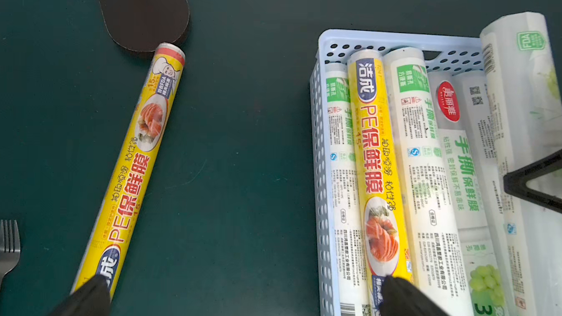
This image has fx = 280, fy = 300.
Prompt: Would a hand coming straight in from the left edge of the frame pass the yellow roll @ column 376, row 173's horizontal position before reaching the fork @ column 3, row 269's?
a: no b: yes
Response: a

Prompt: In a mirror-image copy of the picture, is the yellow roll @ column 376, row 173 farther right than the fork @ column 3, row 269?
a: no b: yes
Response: a

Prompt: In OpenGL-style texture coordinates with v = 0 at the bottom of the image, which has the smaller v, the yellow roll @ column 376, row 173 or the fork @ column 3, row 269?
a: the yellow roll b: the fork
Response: b

